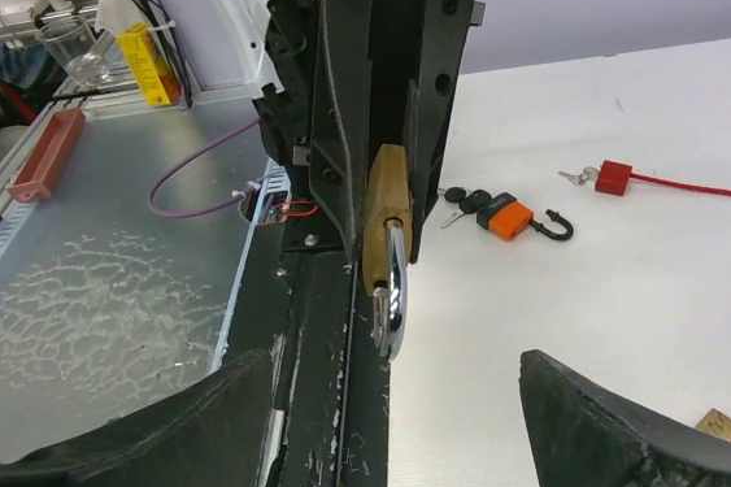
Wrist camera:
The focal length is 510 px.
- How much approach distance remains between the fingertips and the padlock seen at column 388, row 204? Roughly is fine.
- 6 centimeters
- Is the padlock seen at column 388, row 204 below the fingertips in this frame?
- no
